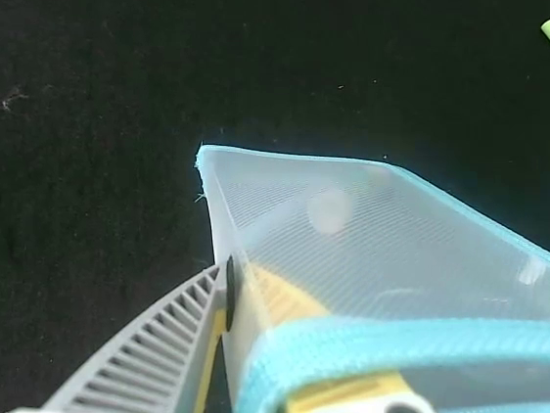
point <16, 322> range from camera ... 295 mm
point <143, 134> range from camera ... 330 mm
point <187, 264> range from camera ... 303 mm
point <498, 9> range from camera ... 351 mm
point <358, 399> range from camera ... 80 mm
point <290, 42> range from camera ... 348 mm
